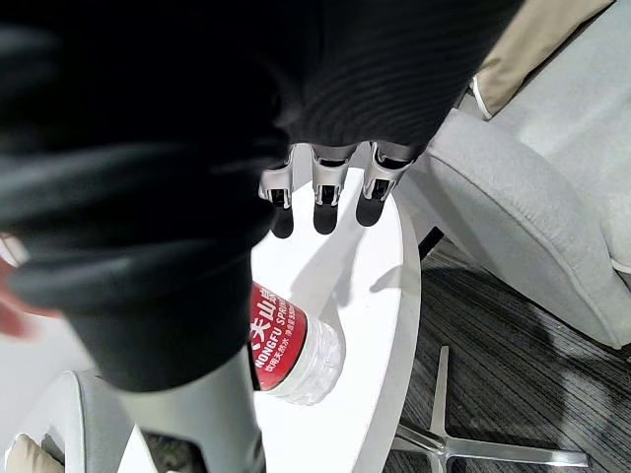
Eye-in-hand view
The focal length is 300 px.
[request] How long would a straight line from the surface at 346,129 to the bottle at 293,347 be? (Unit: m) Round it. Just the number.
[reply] 0.15
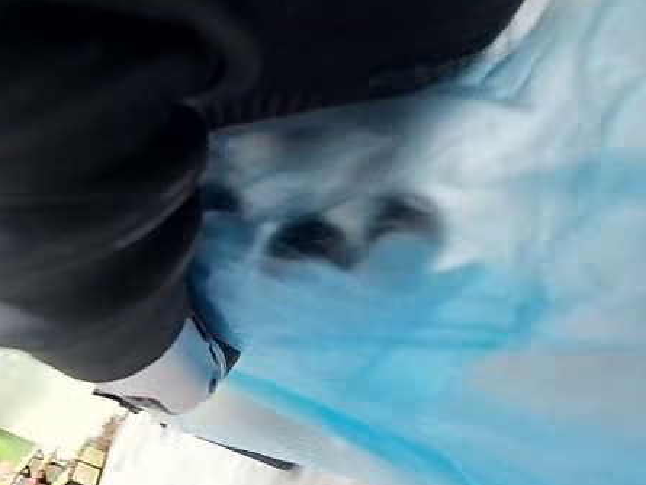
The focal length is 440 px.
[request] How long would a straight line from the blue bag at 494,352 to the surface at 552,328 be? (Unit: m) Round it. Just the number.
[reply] 0.01
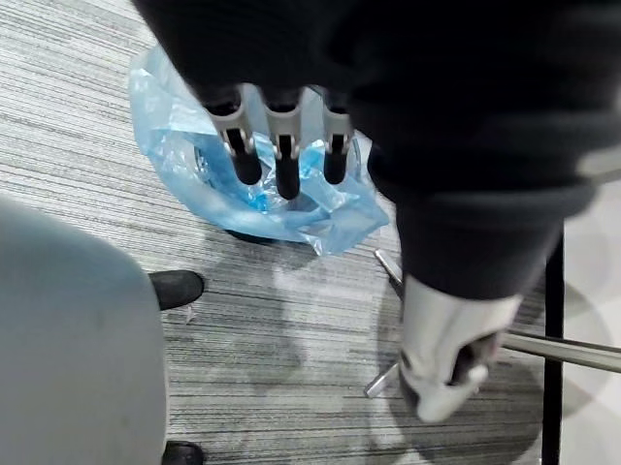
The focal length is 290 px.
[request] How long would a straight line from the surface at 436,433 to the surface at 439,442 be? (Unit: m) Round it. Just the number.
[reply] 0.02
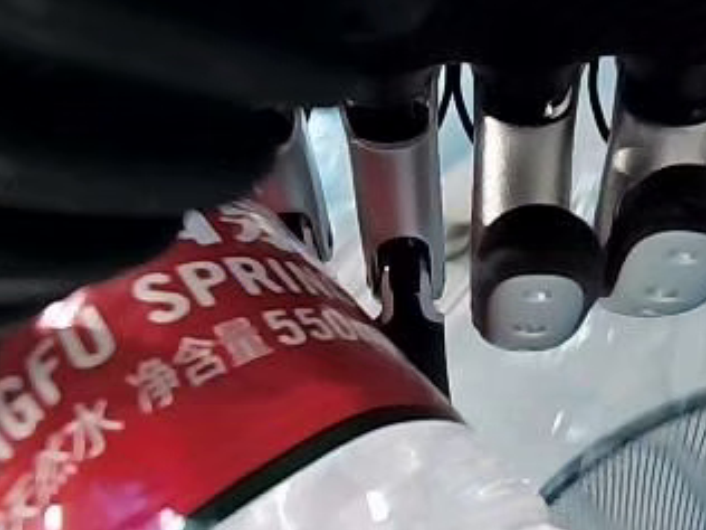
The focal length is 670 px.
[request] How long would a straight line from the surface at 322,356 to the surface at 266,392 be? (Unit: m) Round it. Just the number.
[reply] 0.01
